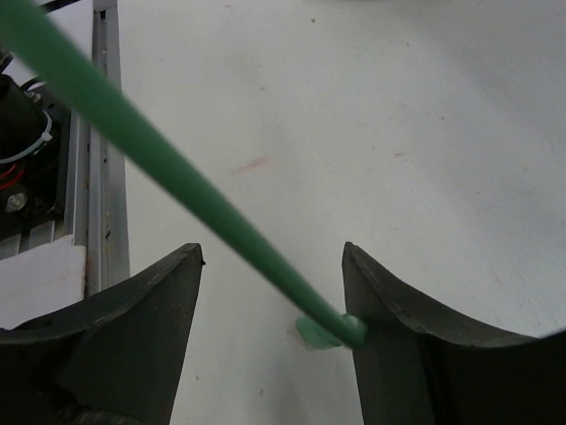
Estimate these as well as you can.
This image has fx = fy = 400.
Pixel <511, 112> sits 275 mm from the camera.
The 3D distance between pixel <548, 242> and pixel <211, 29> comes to 381 mm.
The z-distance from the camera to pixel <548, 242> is 218 mm.
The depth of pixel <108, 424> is 74 mm.
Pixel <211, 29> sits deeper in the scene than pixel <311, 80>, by 89 mm.
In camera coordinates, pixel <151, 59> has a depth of 429 mm.
